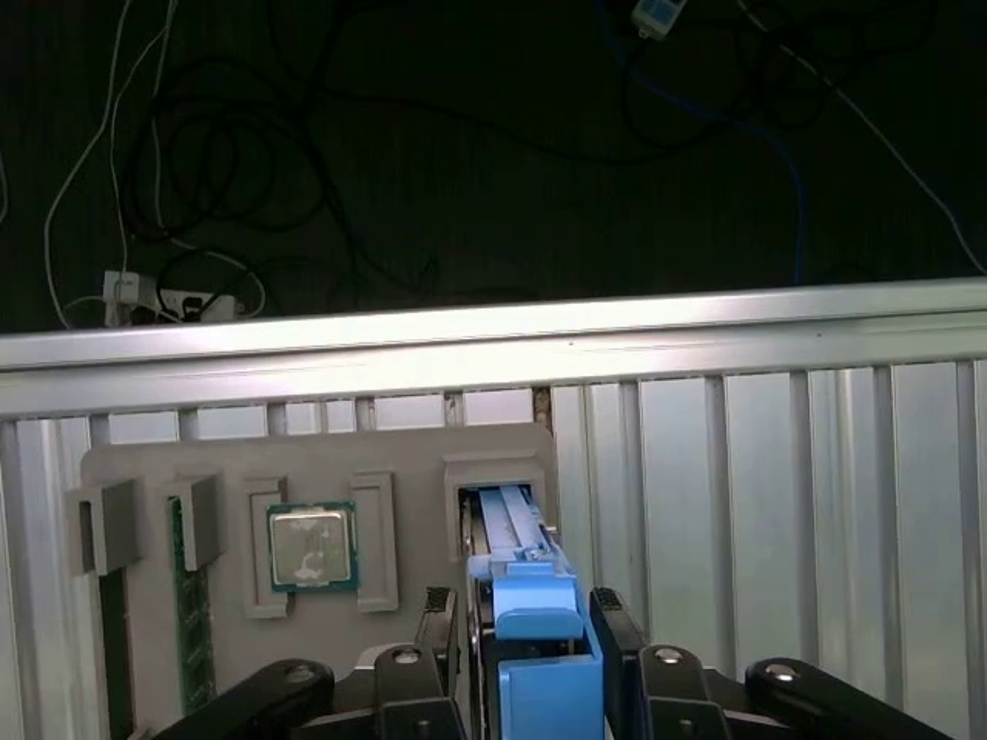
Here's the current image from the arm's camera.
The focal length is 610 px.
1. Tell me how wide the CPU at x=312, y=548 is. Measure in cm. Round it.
4
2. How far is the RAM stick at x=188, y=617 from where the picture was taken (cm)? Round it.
25
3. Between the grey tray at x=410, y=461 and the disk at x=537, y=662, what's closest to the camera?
disk
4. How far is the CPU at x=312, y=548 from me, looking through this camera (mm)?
256
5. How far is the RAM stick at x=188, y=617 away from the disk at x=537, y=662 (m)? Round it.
0.20
